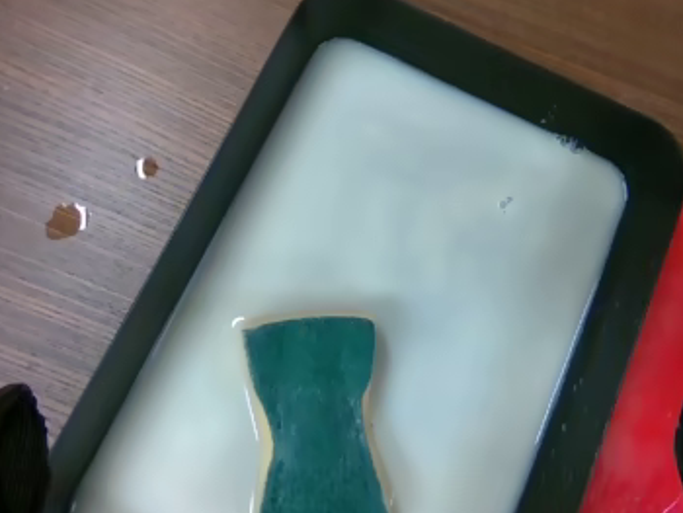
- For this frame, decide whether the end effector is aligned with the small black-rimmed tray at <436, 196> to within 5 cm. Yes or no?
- No
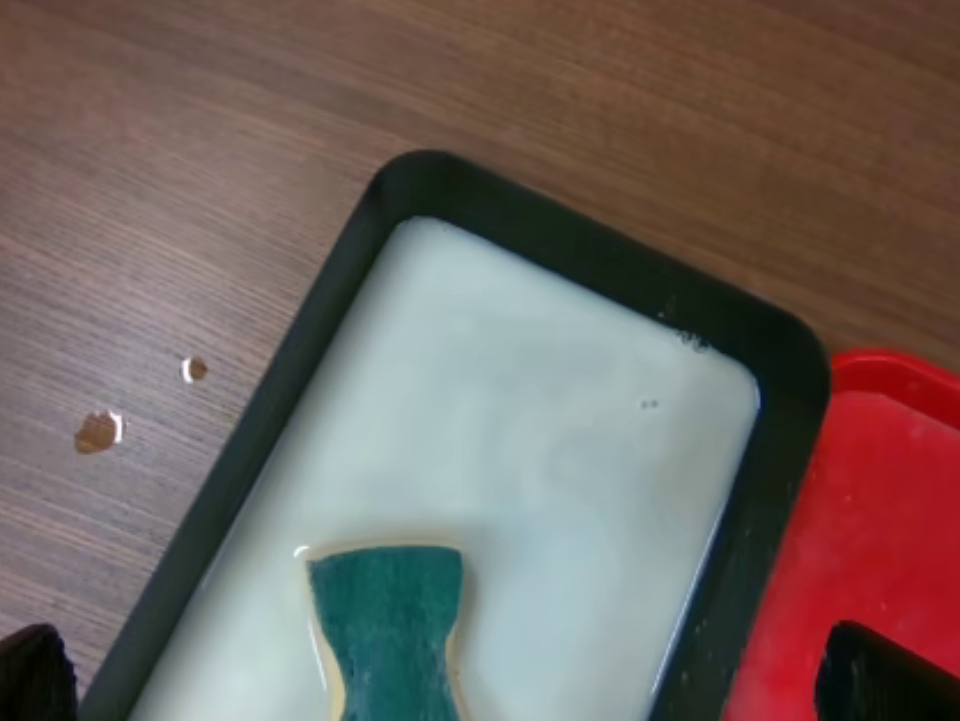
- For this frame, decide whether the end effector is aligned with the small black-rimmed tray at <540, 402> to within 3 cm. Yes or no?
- No
